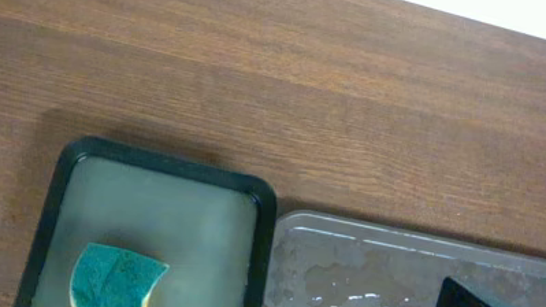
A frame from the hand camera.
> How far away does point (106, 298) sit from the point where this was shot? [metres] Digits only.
0.328
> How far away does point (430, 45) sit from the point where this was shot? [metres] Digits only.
0.563
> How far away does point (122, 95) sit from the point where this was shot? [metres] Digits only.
0.417
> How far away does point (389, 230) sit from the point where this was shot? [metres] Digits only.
0.460
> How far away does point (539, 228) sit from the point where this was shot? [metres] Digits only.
0.533
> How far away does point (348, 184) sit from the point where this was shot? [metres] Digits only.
0.468
